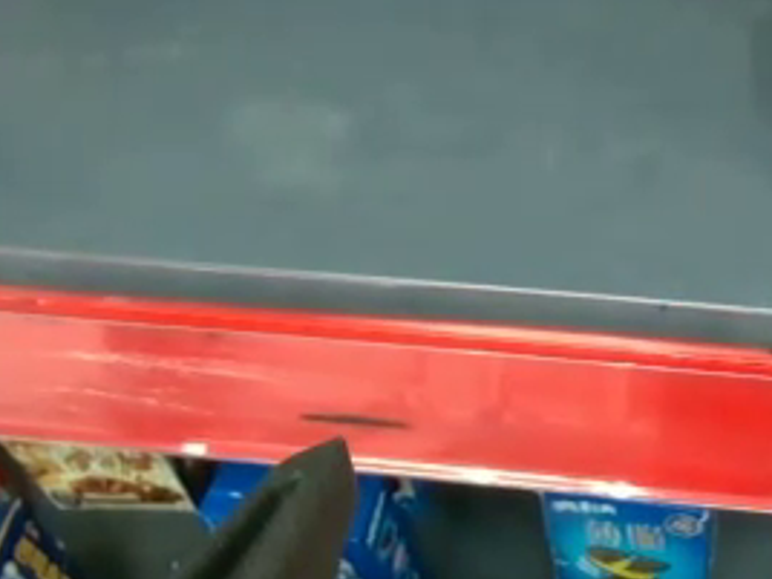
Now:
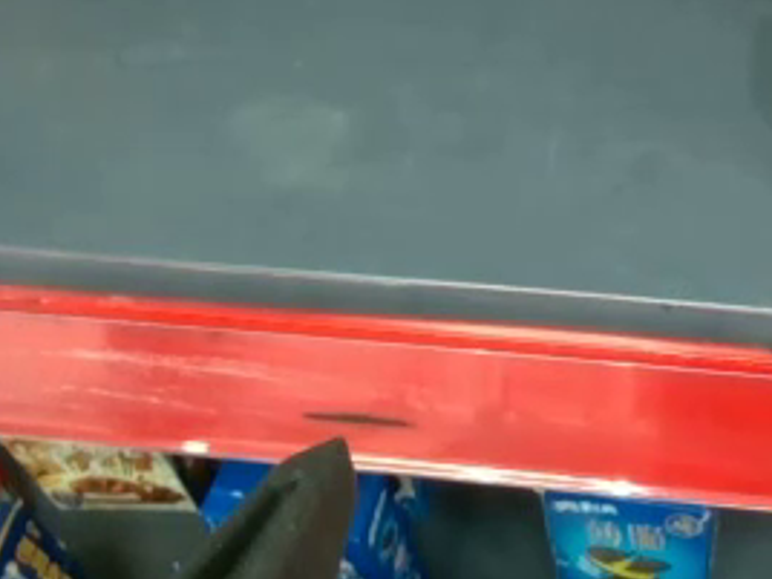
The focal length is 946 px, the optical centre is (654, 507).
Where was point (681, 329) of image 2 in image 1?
[681, 330]
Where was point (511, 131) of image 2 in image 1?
[510, 130]
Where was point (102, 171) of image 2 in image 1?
[99, 171]
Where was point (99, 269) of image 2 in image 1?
[96, 269]
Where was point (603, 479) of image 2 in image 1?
[601, 481]
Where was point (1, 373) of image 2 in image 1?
out of view
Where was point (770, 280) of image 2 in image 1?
[770, 281]
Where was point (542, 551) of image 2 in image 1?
[541, 551]
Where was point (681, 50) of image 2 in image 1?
[681, 49]
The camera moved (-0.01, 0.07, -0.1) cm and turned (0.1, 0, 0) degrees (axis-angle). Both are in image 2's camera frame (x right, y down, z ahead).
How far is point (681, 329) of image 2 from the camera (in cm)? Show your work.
In image 1: (681, 330)
Lens distortion: small
Without the rotation = (681, 330) rotated by (-0.1, 0, 0) degrees = (681, 332)
Shift in y = 332 - 329 = 3 px, too small to triangulate
Depth: about 20.6 cm
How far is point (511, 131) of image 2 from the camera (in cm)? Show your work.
In image 1: (510, 130)
Lens distortion: small
Without the rotation = (510, 130) rotated by (-0.1, 0, 0) degrees = (510, 132)
Shift in x = 510 - 511 = -1 px, too small to triangulate
Depth: about 23.9 cm
